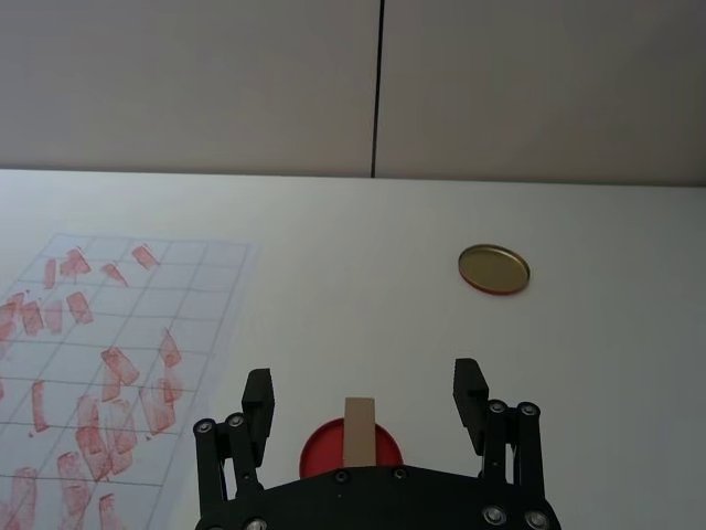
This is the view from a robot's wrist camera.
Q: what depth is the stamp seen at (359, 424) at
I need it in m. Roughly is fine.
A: ~0.25 m
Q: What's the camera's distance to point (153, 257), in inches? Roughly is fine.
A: ~16 in
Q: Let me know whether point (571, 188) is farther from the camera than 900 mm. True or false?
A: False
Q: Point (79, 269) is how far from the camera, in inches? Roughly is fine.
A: ~15 in
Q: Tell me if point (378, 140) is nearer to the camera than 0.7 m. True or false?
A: True
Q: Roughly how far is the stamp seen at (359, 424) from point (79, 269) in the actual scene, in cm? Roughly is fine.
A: ~30 cm
